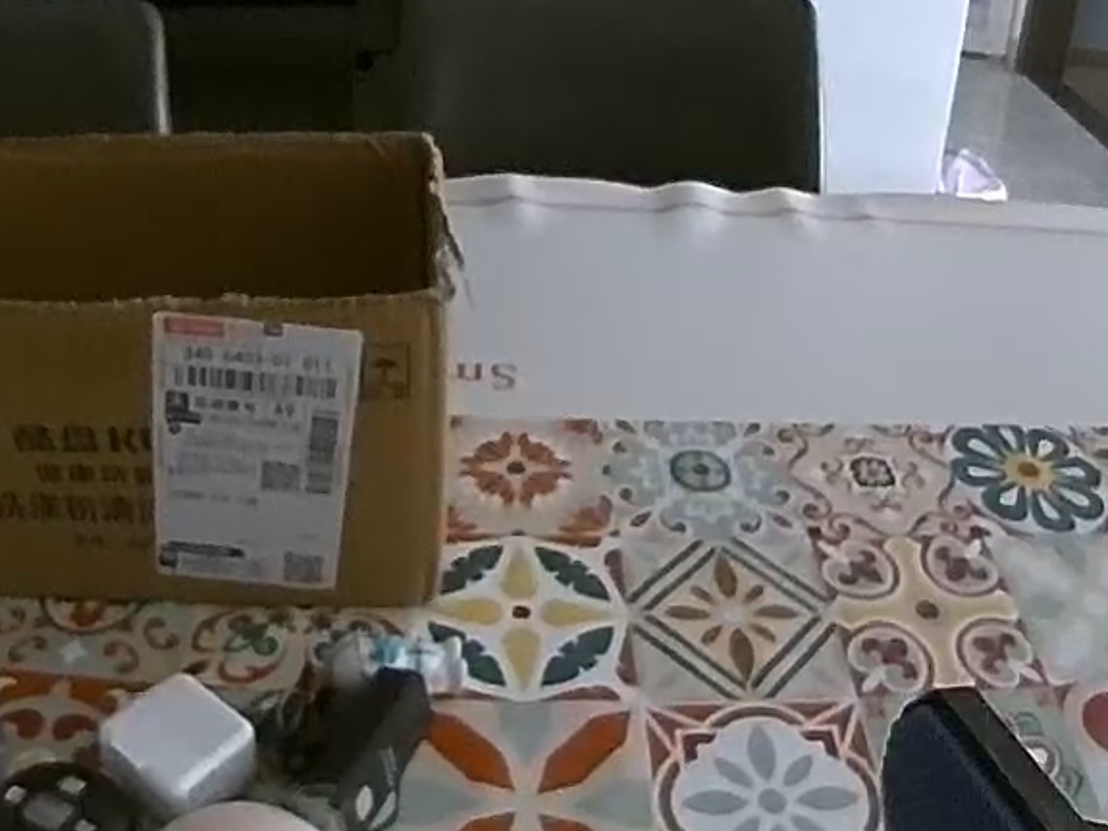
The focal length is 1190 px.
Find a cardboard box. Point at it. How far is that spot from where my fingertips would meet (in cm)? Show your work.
Where the fingertips would meet: pixel (400, 686), depth: about 12.9 cm
Cardboard box: pixel (58, 444), depth: about 44.8 cm
Forward = object depth - fingertip depth = 44.8 - 12.9 = 31.9 cm
Right of the fingertips: about -12.9 cm
Down from the fingertips: about -0.3 cm
Distance = sqrt(forward^2 + right^2 + down^2) = sqrt(31.9^2 + (-12.9)^2 + (-0.3)^2) = 34.4 cm
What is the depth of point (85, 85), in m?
0.919
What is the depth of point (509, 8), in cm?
101.0
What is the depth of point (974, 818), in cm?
8.9
